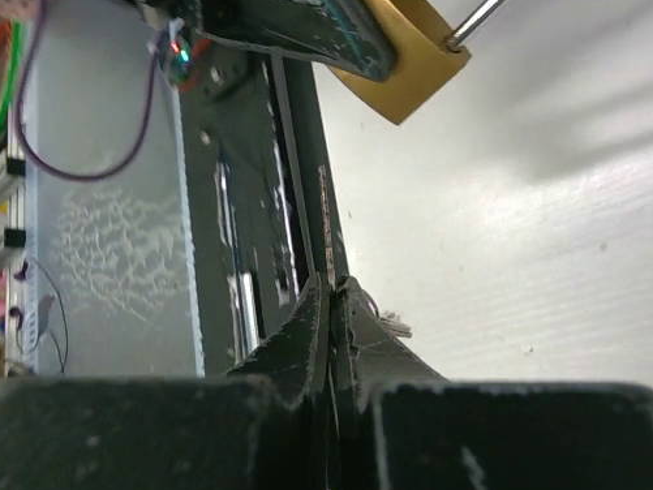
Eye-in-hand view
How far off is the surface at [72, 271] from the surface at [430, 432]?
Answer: Close to 0.647 meters.
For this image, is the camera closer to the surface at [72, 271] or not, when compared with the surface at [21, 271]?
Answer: yes
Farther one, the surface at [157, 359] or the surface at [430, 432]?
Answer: It's the surface at [157, 359].
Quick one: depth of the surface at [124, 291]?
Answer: That's 0.518 meters.
